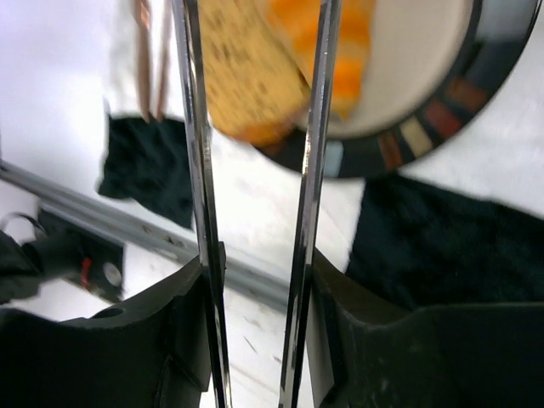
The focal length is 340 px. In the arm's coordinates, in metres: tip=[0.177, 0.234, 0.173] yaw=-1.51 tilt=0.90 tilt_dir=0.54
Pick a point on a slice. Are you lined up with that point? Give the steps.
Slice: at (257, 89)
Where the gripper would land, going straight down: (351, 214)
Gap right in the image ~ -0.059 m
Gap up in the image ~ 0.095 m
Image right, in the arm's axes = (cos(yaw), sin(yaw)) = (cos(-1.51), sin(-1.51)) = (0.061, -0.998)
Image up, in the arm's axes = (-sin(yaw), cos(yaw)) = (0.998, 0.061)
Move = gap right * image right + gap up * image up = -0.059 * (0.061, -0.998) + 0.095 * (0.998, 0.061) = (0.091, 0.065) m
Target = tip + move = (0.177, 0.234) + (0.091, 0.065) = (0.268, 0.299) m
Length of the move = sqrt(0.091**2 + 0.065**2) = 0.112 m
Lined up (within 0.02 m)? 0.112 >= 0.02, so no
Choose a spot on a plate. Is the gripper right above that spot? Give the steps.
Plate: at (443, 55)
Where the gripper would land, going straight down: (351, 214)
Gap right in the image ~ 0.062 m
Gap up in the image ~ 0.106 m
Image right, in the arm's axes = (cos(yaw), sin(yaw)) = (cos(-1.51), sin(-1.51)) = (0.061, -0.998)
Image up, in the arm's axes = (-sin(yaw), cos(yaw)) = (0.998, 0.061)
Move = gap right * image right + gap up * image up = 0.062 * (0.061, -0.998) + 0.106 * (0.998, 0.061) = (0.110, -0.055) m
Target = tip + move = (0.177, 0.234) + (0.110, -0.055) = (0.287, 0.179) m
Length of the move = sqrt(0.110**2 + (-0.055)**2) = 0.123 m
Lined up (within 0.02 m)? 0.123 >= 0.02, so no
